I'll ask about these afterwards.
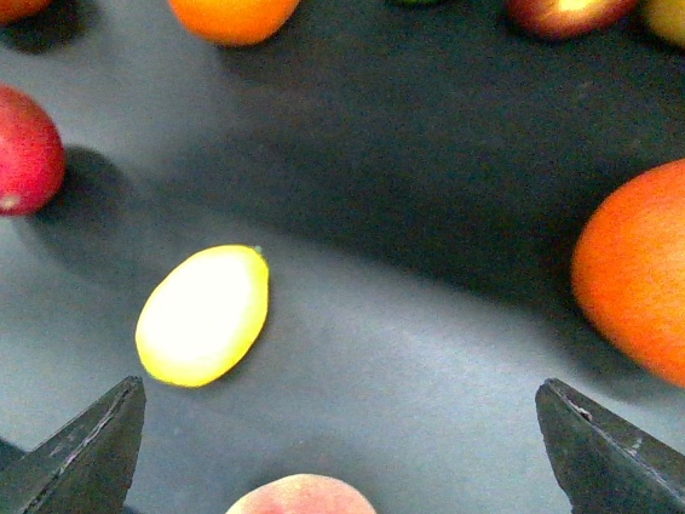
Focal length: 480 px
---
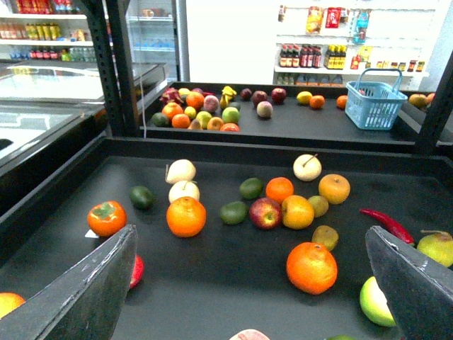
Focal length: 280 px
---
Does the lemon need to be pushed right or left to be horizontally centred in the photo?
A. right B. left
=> B.
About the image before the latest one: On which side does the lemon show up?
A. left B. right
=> A.
